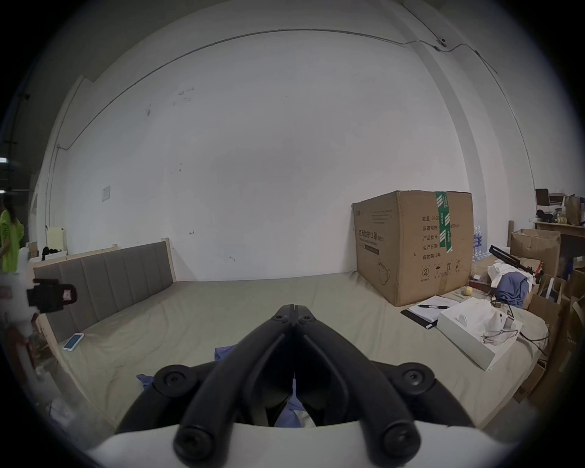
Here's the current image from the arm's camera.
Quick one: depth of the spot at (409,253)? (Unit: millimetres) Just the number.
607

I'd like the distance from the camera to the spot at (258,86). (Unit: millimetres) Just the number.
1132

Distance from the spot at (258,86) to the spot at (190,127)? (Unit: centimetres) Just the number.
69.9

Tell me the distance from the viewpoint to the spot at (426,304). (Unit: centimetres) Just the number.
55.3

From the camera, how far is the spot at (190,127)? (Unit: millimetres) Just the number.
1182

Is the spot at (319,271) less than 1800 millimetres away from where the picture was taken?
Yes.

